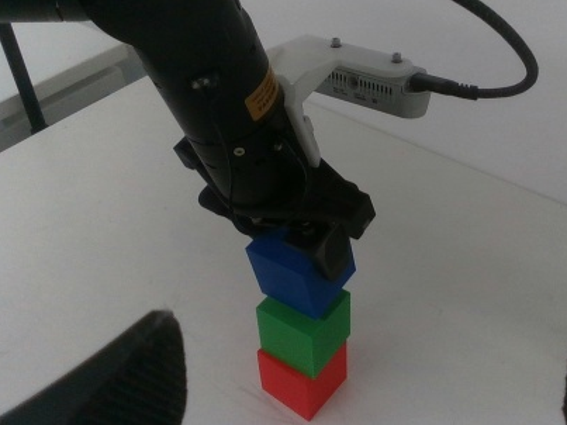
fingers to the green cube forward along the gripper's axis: 10.9 in
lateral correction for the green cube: left
